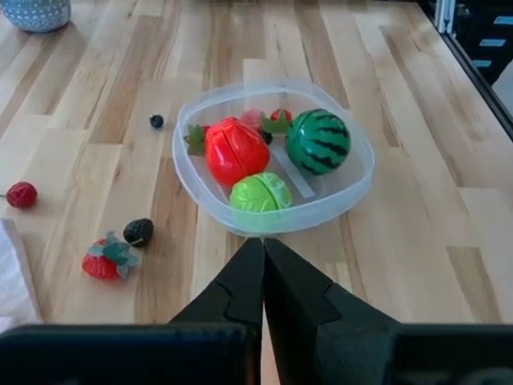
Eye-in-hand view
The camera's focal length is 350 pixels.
Suppose the picture is reflected across a vertical line. Would the cherry at (21, 194) then sit to the left or right of the dark berry?
A. right
B. left
Answer: A
If someone behind the camera can't find the cherry at (21, 194), should I say check to the left or right of the dark berry?
A. right
B. left
Answer: B
